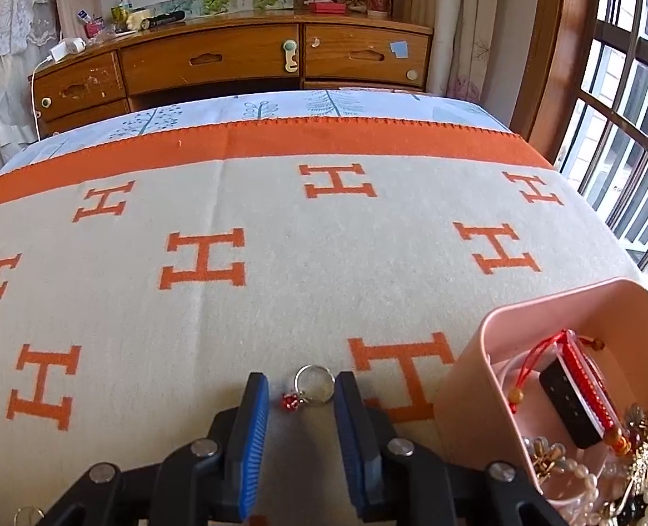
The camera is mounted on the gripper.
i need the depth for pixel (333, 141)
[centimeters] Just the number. 27.5
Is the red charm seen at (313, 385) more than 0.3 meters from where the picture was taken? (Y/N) N
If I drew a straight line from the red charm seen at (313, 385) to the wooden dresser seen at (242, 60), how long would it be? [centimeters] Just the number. 88.1
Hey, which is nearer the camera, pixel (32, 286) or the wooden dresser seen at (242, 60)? pixel (32, 286)
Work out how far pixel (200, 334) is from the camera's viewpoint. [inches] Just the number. 5.6
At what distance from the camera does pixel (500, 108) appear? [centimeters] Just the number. 73.4
